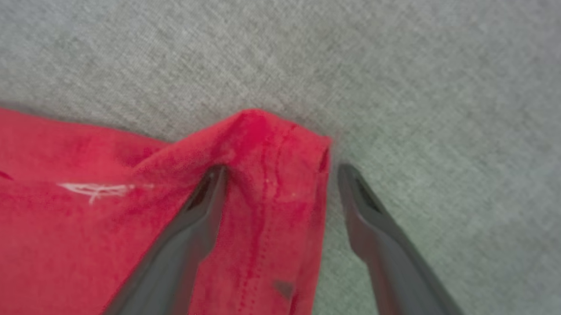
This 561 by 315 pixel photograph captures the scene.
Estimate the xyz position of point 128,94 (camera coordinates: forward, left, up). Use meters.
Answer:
(0.087, 0.047, 0.020)

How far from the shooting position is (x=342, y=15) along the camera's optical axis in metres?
0.086

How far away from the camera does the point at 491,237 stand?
0.346 ft

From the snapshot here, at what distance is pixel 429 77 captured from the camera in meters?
0.091

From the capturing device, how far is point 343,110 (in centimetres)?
9.2

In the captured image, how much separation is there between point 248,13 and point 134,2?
3.4 centimetres

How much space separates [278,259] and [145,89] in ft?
0.233

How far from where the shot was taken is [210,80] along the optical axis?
0.087 m

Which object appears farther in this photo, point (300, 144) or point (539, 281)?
point (539, 281)

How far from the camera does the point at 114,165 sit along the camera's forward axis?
88 millimetres

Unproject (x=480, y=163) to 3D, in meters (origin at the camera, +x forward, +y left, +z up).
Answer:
(0.099, -0.070, -0.002)

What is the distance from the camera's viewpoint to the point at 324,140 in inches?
3.59

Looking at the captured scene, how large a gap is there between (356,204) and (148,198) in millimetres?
67

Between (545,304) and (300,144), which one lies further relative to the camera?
(545,304)

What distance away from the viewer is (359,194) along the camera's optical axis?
0.085 meters

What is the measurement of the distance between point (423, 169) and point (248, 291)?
0.075 metres

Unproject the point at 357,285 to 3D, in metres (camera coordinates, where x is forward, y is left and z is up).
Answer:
(0.106, -0.029, -0.048)

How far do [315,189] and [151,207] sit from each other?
55mm

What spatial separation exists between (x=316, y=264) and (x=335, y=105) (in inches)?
2.25

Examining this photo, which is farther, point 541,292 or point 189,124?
point 541,292

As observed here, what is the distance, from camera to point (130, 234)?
0.096 m
